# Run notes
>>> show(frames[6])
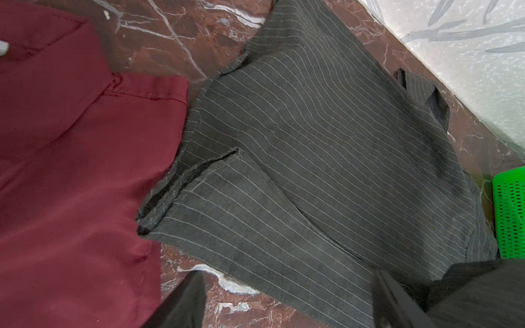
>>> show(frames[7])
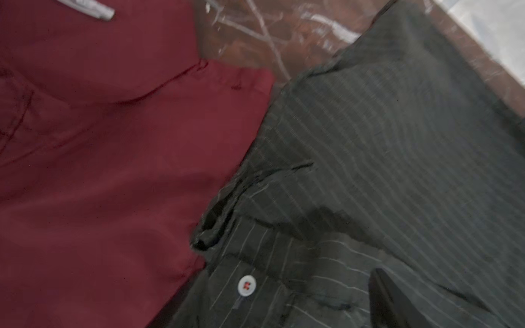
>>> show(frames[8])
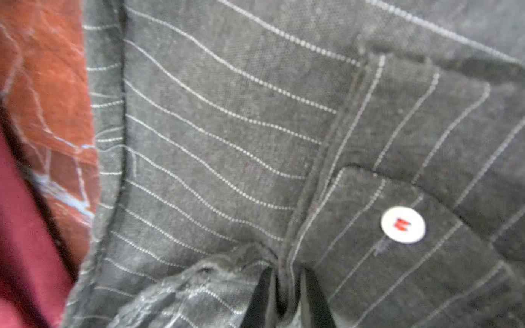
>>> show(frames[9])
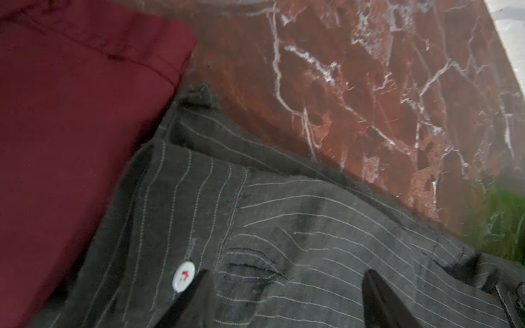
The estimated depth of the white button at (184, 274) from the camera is 12.3 cm.
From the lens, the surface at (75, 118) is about 10.6 cm away.
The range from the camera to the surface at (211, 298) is 9.8 cm.
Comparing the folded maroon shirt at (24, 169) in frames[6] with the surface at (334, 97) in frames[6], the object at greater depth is the surface at (334, 97) in frames[6].
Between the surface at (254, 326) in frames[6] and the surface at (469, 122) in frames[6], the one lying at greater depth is the surface at (469, 122) in frames[6].
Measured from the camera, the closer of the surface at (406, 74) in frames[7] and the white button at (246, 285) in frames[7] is the white button at (246, 285) in frames[7].
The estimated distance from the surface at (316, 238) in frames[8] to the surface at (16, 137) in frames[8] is 13.4 cm.
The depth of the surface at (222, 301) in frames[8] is 10.5 cm.
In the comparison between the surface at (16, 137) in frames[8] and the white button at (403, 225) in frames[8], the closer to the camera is the white button at (403, 225) in frames[8].
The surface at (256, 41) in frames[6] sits 32.0 cm from the camera.
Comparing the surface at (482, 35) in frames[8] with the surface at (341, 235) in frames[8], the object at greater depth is the surface at (341, 235) in frames[8].
